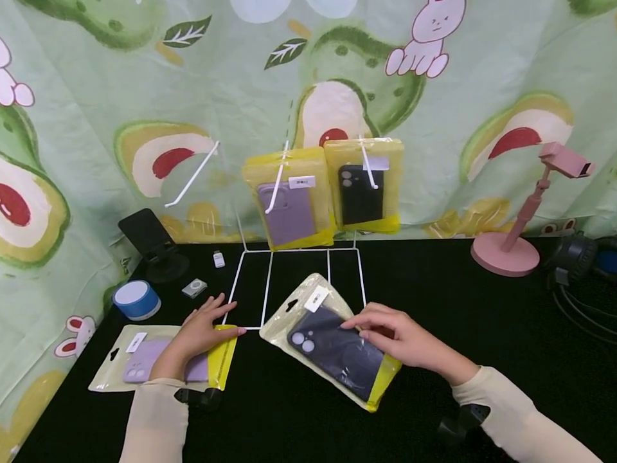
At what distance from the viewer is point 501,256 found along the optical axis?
0.619 meters

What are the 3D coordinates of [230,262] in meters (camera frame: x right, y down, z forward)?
(-0.169, 0.075, 0.696)

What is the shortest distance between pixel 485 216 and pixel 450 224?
7.1 centimetres

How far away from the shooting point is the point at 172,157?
1.839 feet

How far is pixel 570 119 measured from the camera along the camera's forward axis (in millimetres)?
480

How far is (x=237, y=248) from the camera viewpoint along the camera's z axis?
70.7 cm

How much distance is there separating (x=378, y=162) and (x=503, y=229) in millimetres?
374

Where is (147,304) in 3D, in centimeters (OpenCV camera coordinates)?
(-29.1, 14.7, 58.7)

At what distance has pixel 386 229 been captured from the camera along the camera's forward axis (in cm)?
58.0

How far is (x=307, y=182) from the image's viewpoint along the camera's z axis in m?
0.469

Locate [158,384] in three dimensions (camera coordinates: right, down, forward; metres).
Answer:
(-0.194, 0.221, 0.420)

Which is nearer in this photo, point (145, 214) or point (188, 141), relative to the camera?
point (188, 141)

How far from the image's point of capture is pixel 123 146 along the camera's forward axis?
21.12 inches

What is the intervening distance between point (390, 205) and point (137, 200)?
49.7 cm

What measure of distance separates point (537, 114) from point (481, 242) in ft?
0.930

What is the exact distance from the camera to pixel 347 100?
0.462 metres

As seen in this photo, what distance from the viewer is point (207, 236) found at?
71.5cm

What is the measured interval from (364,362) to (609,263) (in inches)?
19.57

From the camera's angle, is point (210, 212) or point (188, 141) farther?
point (210, 212)

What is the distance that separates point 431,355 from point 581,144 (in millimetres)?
459

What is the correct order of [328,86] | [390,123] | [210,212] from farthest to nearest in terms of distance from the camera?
[210,212] → [390,123] → [328,86]

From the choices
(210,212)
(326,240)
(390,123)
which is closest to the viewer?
(390,123)

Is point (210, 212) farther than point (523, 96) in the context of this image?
Yes
